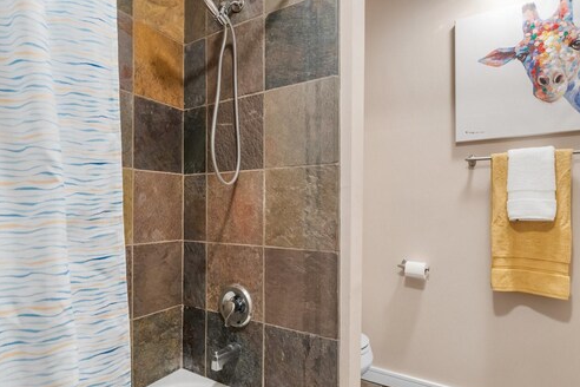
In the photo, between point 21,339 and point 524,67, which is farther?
point 524,67

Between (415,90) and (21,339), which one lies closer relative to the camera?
(21,339)

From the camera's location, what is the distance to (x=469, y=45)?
2.04 m

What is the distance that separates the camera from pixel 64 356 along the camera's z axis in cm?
37

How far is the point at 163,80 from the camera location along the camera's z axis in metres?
1.29

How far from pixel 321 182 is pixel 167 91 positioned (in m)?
0.74

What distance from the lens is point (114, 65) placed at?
0.50 meters

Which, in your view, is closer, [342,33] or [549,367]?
[342,33]

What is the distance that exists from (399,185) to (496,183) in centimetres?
52

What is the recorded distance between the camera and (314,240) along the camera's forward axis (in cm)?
108

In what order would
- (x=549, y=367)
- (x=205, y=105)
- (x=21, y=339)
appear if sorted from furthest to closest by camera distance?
(x=549, y=367)
(x=205, y=105)
(x=21, y=339)

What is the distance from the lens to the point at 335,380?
102cm

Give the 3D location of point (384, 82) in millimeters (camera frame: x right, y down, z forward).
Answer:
(617, -733, 2296)

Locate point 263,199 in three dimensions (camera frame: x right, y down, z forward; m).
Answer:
(-0.10, 0.03, 1.17)

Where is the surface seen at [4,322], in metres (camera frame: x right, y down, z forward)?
(-0.35, 0.16, 0.36)

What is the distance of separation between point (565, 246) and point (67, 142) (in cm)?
217

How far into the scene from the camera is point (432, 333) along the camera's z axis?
81.5 inches

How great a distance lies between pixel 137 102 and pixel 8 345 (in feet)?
3.29

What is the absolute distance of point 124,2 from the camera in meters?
1.16

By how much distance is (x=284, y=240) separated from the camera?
1.12 m

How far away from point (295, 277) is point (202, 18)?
1.10 m

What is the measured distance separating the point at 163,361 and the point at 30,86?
1.20 meters

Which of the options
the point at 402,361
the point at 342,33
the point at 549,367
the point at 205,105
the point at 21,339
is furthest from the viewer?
the point at 402,361
